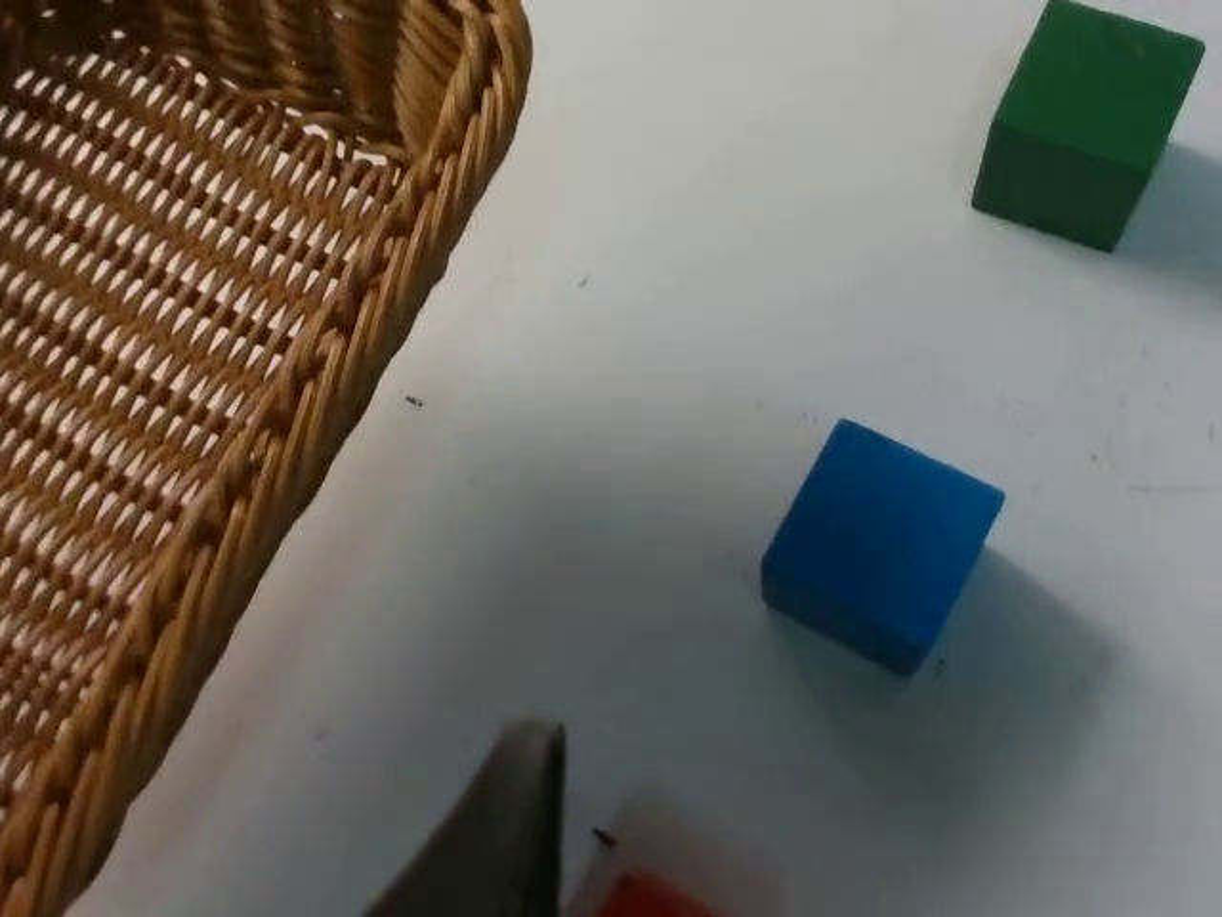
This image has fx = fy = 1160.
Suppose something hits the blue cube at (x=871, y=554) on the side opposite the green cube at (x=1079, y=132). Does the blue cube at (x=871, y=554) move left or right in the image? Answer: Right.
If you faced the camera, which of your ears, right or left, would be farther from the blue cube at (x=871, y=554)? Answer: Right.
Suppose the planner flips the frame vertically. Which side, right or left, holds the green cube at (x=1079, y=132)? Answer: Right.
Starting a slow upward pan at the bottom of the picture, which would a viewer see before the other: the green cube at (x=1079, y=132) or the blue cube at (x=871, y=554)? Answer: The blue cube.
